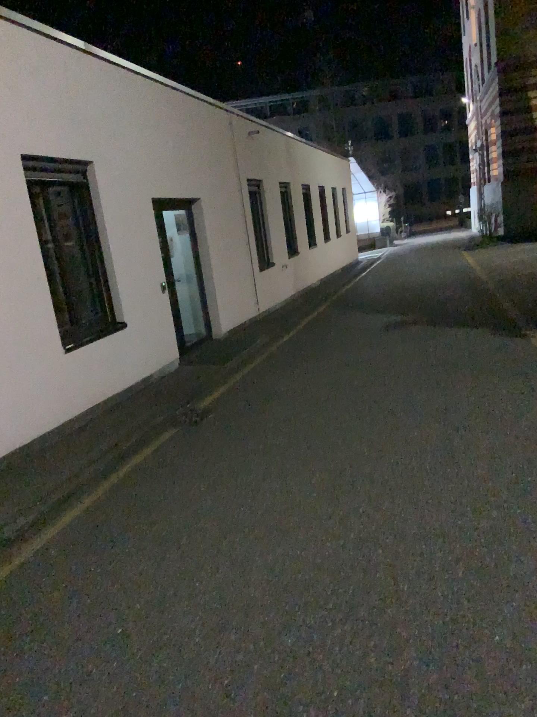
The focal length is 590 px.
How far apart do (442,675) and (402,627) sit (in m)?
0.27

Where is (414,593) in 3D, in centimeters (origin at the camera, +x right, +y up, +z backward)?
(60, -99, -242)

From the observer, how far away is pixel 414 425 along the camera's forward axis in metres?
4.38

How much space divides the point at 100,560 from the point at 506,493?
2176 millimetres

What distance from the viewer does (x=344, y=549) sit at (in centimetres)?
284

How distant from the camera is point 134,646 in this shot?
7.79 ft

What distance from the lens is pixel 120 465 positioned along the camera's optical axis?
14.8 feet

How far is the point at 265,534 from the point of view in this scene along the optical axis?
10.2 ft

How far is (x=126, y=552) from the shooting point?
125 inches

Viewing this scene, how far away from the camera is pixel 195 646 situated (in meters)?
2.31

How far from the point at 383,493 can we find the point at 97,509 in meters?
1.80

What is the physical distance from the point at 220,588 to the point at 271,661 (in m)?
0.56

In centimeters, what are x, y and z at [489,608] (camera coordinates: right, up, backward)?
(85, -98, -226)

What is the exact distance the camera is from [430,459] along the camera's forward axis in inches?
146

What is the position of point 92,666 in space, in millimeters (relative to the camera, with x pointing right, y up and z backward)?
(-681, -1229, -2301)

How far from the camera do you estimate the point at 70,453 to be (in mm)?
4891
